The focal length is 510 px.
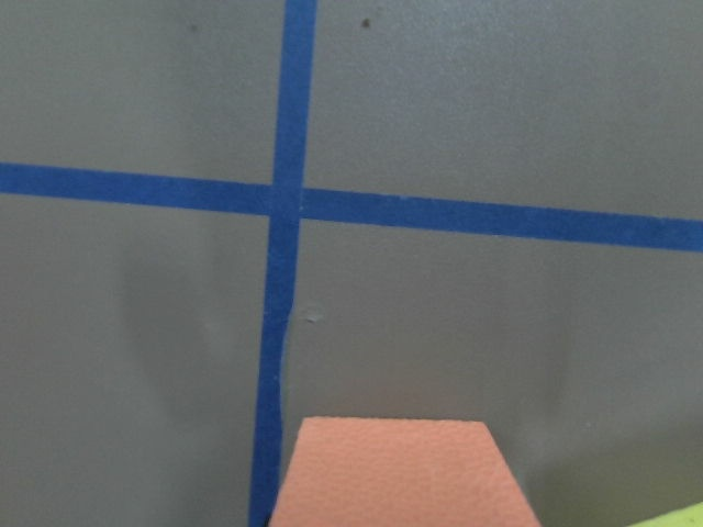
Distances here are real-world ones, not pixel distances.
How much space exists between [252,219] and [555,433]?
0.404 feet

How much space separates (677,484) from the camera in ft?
0.554

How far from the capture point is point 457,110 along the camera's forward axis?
160 millimetres

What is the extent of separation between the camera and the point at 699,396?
0.166m

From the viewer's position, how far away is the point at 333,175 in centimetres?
16.4

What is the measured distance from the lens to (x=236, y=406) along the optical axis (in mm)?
172

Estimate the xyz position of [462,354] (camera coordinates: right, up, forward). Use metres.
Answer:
(0.037, -0.031, 0.168)

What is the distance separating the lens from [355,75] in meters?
0.160

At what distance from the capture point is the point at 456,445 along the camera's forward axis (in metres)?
0.149

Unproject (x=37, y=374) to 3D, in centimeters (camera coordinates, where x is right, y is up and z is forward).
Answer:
(-10.8, -3.9, 17.4)

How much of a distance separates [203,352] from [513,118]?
12.7 cm

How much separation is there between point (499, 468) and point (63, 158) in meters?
0.165

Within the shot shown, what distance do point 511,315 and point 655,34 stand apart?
98 millimetres

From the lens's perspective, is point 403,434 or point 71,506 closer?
point 403,434

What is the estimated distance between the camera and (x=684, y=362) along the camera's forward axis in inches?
6.49

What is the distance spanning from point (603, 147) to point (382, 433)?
11.3 cm

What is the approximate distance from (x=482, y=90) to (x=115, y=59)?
0.386ft

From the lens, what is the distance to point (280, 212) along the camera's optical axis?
165mm

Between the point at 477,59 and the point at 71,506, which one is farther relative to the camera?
the point at 71,506

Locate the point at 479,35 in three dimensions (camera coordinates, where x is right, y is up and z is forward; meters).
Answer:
(0.040, 0.070, 0.157)
